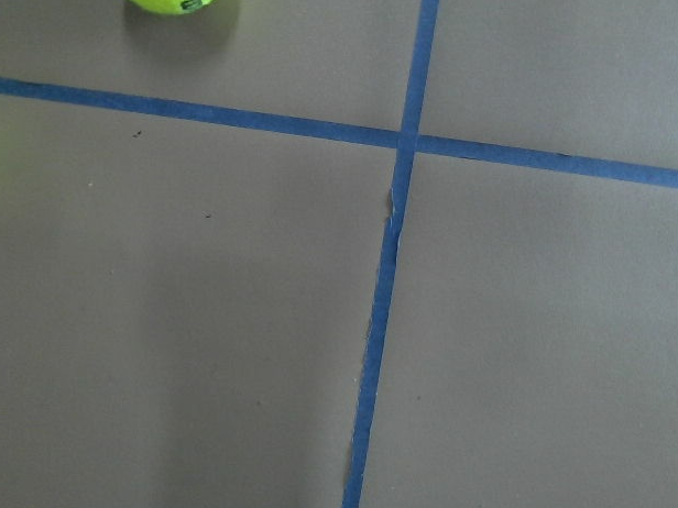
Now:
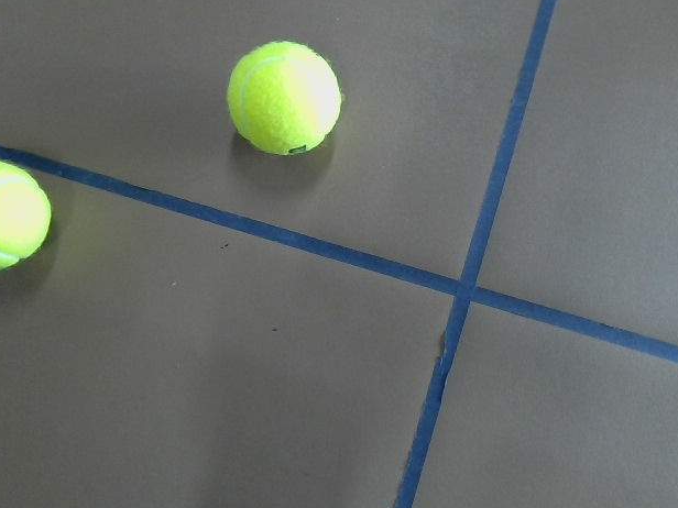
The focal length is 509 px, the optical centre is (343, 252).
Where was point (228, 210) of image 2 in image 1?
[133, 93]
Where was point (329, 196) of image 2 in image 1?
[243, 58]
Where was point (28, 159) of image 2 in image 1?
out of view
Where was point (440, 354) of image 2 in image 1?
[389, 214]
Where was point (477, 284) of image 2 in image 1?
[419, 132]
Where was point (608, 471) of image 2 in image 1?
[578, 307]
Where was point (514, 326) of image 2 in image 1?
[465, 171]
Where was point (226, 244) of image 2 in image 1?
[138, 132]
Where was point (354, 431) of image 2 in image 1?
[310, 308]
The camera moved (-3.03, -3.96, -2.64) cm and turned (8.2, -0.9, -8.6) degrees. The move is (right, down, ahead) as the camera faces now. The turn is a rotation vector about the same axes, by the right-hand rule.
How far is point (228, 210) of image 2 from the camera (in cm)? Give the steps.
Same point in image 1: (133, 93)
Lens distortion: small
Corrected for the turn = (133, 93) rotated by (-8.2, 0.9, 8.6) degrees = (169, 143)
Parallax in y = 143 − 210 = -67 px
Pixels from centre = 143 − 252 = -109 px
Depth = (focal length × move down − pixels from centre × move ahead) ÷ parallax = (509 × (-3.96) − (-109) × (-2.64)) ÷ (-67) = (-2015.64 − 287.76) ÷ (-67) = -2303.4 ÷ (-67) = 34.4 cm
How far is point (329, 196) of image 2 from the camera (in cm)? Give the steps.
Same point in image 1: (243, 58)
Lens distortion: small
Corrected for the turn = (243, 58) rotated by (-8.2, 0.9, 8.6) degrees = (279, 126)
Parallax in y = 126 − 196 = -70 px
Pixels from centre = 126 − 252 = -126 px
Depth = (focal length × move down − pixels from centre × move ahead) ÷ parallax = (509 × (-3.96) − (-126) × (-2.64)) ÷ (-70) = (-2015.64 − 332.64) ÷ (-70) = -2348.28 ÷ (-70) = 33.5 cm
